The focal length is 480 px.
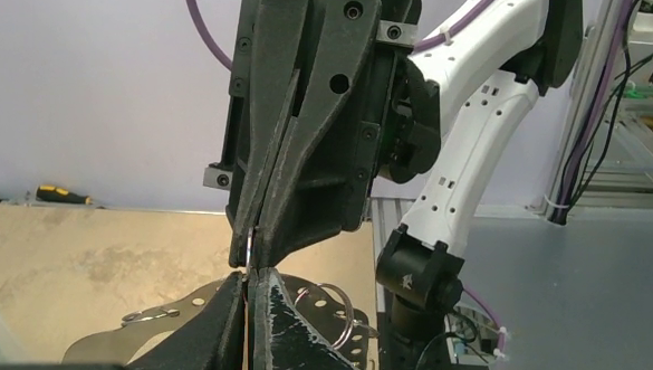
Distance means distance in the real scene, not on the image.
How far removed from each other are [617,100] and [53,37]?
0.862 metres

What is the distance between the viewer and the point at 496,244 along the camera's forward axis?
2.494ft

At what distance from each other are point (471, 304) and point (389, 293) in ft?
0.357

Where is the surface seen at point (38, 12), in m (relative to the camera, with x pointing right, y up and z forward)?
(-0.451, 0.270, 0.712)

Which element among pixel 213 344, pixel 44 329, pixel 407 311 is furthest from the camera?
pixel 44 329

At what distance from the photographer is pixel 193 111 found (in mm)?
788

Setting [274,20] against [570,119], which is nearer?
[274,20]

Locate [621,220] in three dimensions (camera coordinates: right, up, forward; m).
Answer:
(0.477, -0.059, 0.822)

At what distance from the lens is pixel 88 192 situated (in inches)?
35.02

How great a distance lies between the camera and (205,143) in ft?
2.688

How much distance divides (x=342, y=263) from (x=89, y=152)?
50.3 cm

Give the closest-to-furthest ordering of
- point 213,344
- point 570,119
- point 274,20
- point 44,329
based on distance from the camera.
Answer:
point 213,344 < point 274,20 < point 44,329 < point 570,119

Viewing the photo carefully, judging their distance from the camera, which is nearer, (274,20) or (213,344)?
(213,344)

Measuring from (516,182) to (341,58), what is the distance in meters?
0.714

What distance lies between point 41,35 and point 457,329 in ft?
2.470

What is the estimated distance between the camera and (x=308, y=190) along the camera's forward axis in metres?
0.187

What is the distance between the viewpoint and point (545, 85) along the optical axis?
0.499 meters

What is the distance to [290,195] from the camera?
15.2 cm

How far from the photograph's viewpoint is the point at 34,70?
30.05 inches

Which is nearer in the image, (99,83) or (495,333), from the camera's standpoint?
(495,333)

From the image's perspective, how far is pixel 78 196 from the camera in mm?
881

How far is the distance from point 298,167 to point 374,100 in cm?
7.1

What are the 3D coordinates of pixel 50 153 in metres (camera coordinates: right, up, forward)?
(-0.514, 0.059, 0.847)
